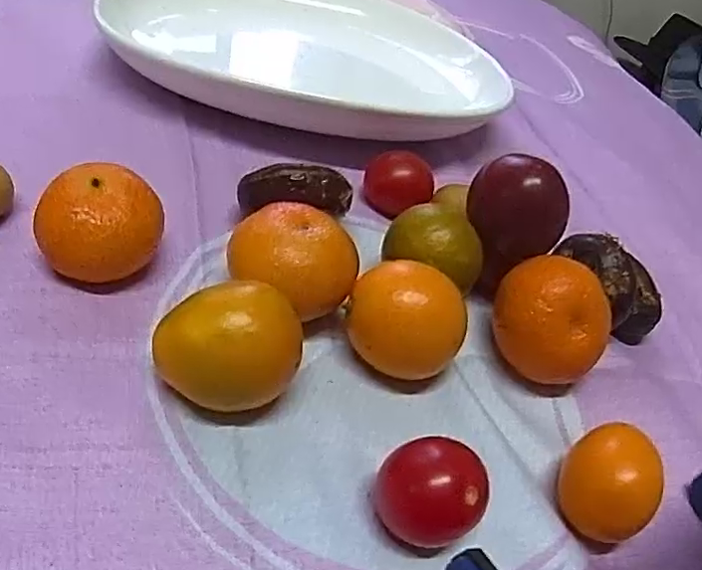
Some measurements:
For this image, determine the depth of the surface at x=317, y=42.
The camera is separated from the surface at x=317, y=42 by 40.9cm.
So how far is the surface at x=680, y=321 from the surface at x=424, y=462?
The vector from the surface at x=680, y=321 to the surface at x=424, y=462 has a length of 21.3cm.
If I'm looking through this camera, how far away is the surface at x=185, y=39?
The camera depth at the surface at x=185, y=39 is 36.2cm.
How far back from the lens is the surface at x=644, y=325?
Measured from the camera, the surface at x=644, y=325 is 25.4cm away.
